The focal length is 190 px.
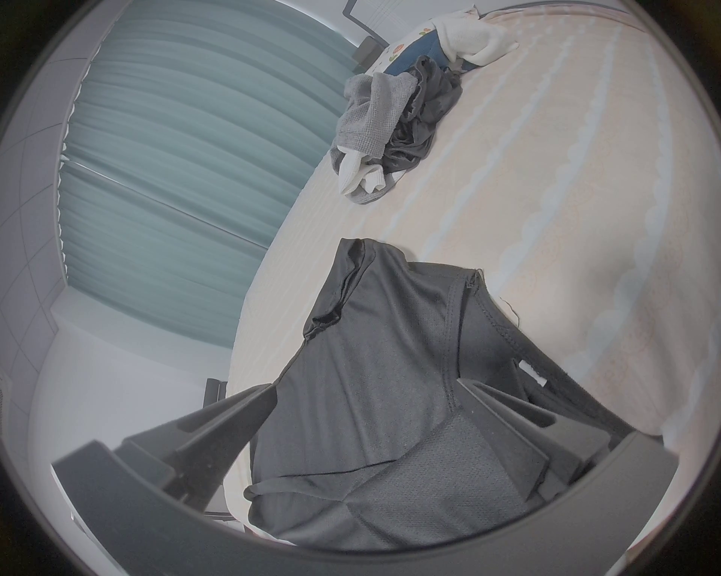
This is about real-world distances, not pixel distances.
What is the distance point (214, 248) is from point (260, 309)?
3.818ft

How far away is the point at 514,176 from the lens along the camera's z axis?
0.423ft

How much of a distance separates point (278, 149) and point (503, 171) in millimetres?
1528

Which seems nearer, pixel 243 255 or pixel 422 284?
pixel 422 284

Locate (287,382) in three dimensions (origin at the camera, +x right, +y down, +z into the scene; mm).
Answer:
(-129, 167, 313)

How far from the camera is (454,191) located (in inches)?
7.04

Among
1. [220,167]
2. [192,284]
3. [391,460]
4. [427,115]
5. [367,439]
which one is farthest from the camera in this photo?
[192,284]

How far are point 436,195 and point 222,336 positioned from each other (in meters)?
2.655

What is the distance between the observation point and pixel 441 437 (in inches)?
4.27

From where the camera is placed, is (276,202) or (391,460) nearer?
(391,460)

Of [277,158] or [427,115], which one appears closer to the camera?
[427,115]

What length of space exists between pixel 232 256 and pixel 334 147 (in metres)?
1.611

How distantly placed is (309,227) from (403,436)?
0.561 metres

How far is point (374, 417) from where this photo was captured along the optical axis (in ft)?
0.512

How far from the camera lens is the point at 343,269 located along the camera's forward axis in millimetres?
270

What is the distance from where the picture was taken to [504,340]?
0.338 feet

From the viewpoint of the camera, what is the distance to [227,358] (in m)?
2.131

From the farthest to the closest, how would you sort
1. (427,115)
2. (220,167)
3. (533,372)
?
1. (220,167)
2. (427,115)
3. (533,372)

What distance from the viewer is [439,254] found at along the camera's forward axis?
0.563 feet

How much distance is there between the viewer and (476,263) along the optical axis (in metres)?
0.140

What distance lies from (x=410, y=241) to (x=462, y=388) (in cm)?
16.3

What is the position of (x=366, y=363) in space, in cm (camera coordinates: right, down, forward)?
(0.6, 7.6, 19.0)

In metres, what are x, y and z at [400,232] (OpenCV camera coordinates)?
(0.048, -0.067, 0.226)
